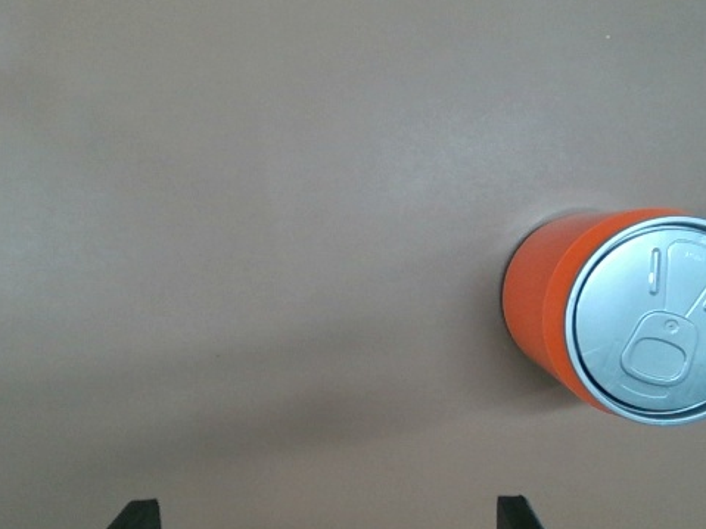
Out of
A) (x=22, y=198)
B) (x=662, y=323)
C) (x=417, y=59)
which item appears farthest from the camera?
(x=22, y=198)

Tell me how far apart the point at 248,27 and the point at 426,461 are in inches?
20.86

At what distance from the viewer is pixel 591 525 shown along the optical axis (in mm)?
649

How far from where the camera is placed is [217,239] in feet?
2.149

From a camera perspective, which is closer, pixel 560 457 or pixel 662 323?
pixel 662 323

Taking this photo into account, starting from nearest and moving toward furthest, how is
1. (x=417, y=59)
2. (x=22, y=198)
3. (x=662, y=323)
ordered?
(x=662, y=323) → (x=417, y=59) → (x=22, y=198)

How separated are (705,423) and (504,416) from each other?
23.1 centimetres

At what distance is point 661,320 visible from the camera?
1.422 ft

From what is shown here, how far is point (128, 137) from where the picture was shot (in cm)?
65.4

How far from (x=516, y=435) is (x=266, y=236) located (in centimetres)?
36.9

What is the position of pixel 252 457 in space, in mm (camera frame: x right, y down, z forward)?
(-119, 231, 671)

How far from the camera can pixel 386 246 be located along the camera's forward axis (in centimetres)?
64.3

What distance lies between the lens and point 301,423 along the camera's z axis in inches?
26.15

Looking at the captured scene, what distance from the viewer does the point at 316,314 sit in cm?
65.4

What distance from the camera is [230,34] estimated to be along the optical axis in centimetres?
63.8

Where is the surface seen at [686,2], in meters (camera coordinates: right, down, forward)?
(0.352, -0.277, 0.604)

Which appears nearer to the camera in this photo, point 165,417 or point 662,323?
point 662,323

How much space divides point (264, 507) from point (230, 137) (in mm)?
436

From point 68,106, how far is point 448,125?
16.76 inches

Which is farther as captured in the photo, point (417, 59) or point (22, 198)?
point (22, 198)

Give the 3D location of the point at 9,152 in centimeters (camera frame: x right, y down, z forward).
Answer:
(-39.1, -12.7, 66.4)

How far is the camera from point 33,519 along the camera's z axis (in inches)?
27.32

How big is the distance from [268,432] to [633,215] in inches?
17.94
